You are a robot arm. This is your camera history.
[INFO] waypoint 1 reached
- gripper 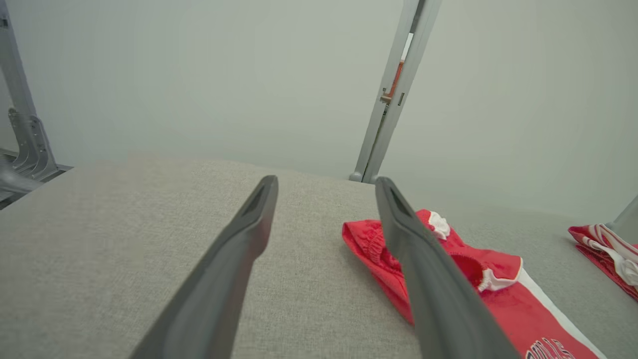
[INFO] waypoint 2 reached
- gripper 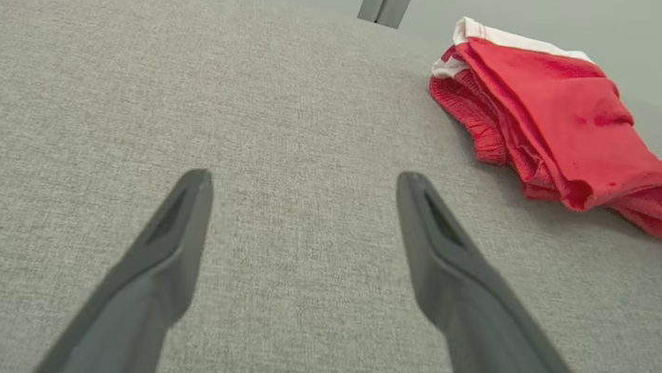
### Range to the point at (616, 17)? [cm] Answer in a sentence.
From the viewpoint of this photo, the point at (616, 17) is 80 centimeters away.

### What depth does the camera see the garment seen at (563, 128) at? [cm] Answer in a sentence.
The garment seen at (563, 128) lies at roughly 29 centimeters from the camera.

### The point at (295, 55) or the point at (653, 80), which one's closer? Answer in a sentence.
Checking the point at (653, 80) against the point at (295, 55), the one with less depth is the point at (295, 55).

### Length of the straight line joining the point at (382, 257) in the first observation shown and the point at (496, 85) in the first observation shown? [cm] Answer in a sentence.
The point at (382, 257) in the first observation shown and the point at (496, 85) in the first observation shown are 65 centimeters apart.

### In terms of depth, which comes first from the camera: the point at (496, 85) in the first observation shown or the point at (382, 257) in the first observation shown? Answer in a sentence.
Of the point at (382, 257) in the first observation shown and the point at (496, 85) in the first observation shown, the one nearer the lens is the point at (382, 257) in the first observation shown.

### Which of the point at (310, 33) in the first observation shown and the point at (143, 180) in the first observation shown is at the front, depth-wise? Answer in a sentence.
Weighing the point at (310, 33) in the first observation shown against the point at (143, 180) in the first observation shown for camera distance, the nearer is the point at (143, 180) in the first observation shown.

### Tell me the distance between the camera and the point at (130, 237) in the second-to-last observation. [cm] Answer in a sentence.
From the lens, the point at (130, 237) in the second-to-last observation is about 25 centimeters away.

